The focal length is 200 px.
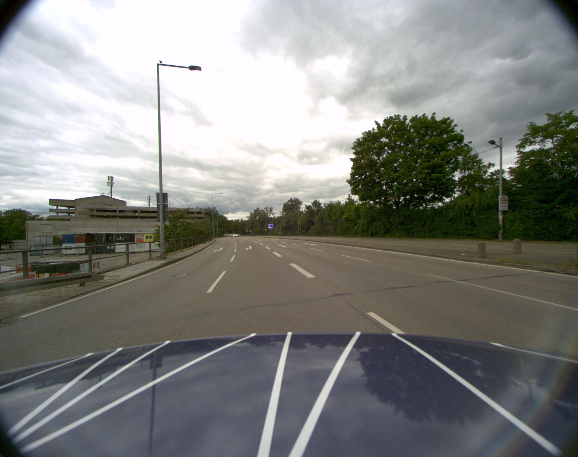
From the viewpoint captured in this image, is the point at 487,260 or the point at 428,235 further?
the point at 428,235

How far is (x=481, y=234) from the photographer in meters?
18.2

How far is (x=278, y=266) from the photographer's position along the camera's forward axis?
9537 mm

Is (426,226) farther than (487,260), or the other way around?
(426,226)

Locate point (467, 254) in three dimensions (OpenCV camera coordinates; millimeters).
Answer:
(9523, 1260, 10931)

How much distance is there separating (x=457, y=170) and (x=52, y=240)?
318 ft

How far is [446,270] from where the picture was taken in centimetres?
755

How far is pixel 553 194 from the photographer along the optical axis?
14.2 m

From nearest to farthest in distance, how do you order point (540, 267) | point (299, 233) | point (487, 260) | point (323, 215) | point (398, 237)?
point (540, 267)
point (487, 260)
point (398, 237)
point (323, 215)
point (299, 233)

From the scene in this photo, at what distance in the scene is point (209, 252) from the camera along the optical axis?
1795cm

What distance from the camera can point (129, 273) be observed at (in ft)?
28.4

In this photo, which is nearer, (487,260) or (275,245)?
(487,260)

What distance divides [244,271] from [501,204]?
2154 cm

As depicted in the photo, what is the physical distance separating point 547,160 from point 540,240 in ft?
22.7

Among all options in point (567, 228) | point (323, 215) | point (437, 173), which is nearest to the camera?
point (567, 228)

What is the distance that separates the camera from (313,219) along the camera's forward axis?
51.8 meters

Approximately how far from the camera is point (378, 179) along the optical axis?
25.6 m

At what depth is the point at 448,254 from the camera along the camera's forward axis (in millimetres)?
11162

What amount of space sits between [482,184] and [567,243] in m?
8.87

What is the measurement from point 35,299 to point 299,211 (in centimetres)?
6003

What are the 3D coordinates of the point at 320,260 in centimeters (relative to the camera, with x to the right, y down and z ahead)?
(171, 164, 1139)

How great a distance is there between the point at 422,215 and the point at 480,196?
5.53m

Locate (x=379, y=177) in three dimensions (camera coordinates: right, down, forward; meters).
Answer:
(11.39, -6.70, 25.76)
